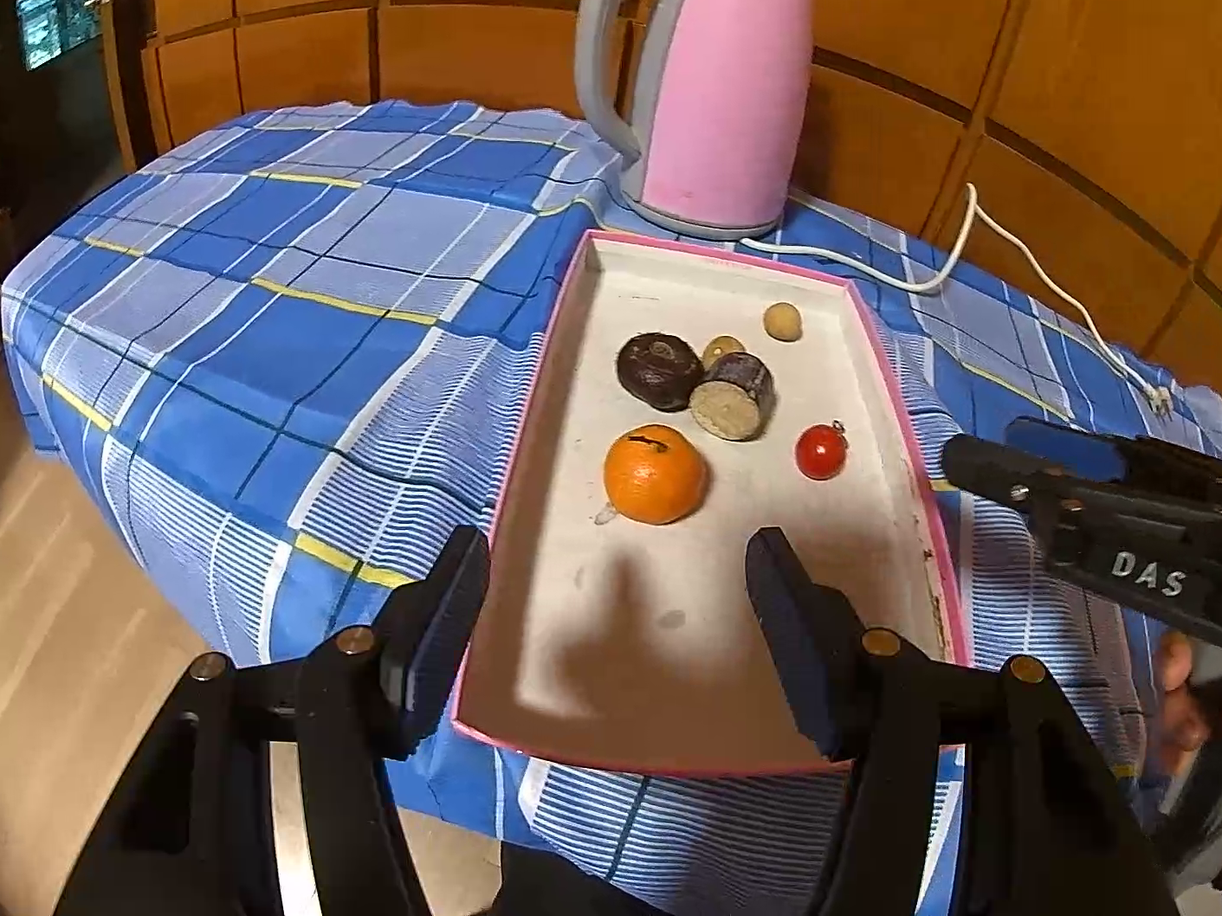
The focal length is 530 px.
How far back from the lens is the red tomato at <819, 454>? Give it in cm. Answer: 23.4cm
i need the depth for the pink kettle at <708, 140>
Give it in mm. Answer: 348mm
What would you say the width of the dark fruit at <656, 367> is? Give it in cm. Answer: 4.0cm
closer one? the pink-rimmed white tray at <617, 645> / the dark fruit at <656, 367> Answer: The pink-rimmed white tray
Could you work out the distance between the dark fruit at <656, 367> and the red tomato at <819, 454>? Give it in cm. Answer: 8.8cm
